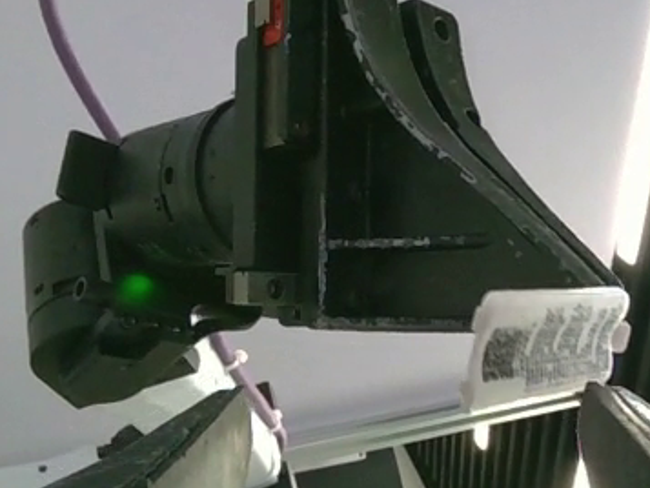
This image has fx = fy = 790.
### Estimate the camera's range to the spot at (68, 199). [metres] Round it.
It's roughly 0.34m from the lens.

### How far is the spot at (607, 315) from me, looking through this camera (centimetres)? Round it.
Looks like 17cm.

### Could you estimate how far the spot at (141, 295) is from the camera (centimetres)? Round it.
I'd say 32cm.

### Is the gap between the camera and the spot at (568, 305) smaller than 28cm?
yep

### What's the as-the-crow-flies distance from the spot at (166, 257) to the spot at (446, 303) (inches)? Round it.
I get 6in.

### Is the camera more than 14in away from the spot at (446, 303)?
nope

